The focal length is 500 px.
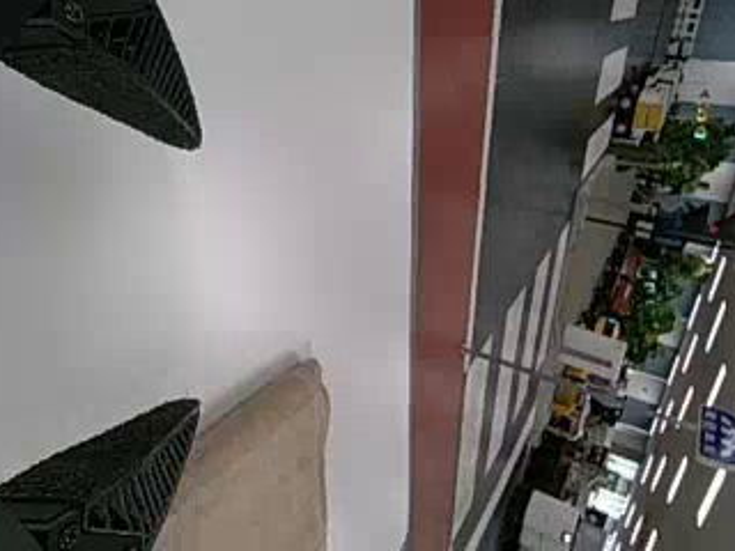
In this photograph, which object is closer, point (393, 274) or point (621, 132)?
point (393, 274)

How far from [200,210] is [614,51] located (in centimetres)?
713.0

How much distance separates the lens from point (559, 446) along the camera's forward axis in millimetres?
8510

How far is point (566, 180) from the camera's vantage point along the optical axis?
5.442 m

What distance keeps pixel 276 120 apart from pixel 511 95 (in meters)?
3.265

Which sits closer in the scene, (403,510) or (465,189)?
(403,510)

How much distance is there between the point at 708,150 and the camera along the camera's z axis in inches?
299.25

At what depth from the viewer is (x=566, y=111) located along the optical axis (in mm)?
4637

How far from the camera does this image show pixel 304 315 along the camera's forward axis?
1.333 ft

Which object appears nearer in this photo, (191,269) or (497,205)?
(191,269)

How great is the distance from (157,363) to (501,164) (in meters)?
3.421

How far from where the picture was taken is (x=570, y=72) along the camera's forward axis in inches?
174.80

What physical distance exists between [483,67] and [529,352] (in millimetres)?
3945

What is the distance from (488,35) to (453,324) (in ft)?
5.992

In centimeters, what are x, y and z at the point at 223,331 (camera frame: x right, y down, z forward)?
(-9.4, 3.7, 33.5)

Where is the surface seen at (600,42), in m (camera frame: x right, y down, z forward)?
(2.517, -2.519, 5.180)

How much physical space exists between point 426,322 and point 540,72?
85.38 inches

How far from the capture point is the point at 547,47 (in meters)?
3.665

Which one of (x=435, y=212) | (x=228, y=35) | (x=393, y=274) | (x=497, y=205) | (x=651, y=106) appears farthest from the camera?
(x=651, y=106)

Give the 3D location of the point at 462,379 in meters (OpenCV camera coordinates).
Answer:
(0.758, 0.828, 3.904)

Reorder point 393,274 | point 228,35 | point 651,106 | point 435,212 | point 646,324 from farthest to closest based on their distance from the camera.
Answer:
point 646,324
point 651,106
point 435,212
point 393,274
point 228,35

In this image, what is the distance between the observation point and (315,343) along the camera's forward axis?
43.1 cm

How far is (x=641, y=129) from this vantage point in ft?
24.487
